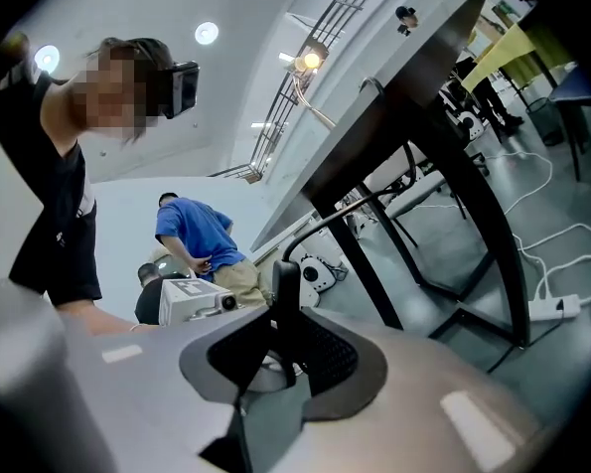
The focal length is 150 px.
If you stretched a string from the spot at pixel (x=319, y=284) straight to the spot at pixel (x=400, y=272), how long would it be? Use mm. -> About 867 millimetres
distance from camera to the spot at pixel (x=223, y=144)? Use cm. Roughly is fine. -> About 510 centimetres
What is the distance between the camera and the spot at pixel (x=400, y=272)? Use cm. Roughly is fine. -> About 95 centimetres
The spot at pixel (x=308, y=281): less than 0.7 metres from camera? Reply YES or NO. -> NO
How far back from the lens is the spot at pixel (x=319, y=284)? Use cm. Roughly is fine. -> About 161 centimetres
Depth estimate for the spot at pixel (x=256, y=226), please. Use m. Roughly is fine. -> About 2.19 metres
